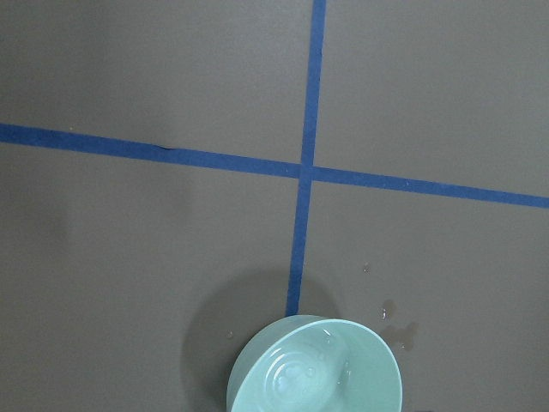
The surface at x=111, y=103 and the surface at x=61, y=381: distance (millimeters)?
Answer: 165 millimeters
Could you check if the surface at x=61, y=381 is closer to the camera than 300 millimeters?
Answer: yep
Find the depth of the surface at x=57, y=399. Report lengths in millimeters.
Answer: 232 millimeters
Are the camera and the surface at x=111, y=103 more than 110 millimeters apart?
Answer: yep
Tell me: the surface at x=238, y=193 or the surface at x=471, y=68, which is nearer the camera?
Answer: the surface at x=238, y=193
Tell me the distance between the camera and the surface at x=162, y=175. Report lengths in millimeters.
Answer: 244 millimeters
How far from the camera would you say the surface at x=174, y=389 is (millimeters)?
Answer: 256 millimeters
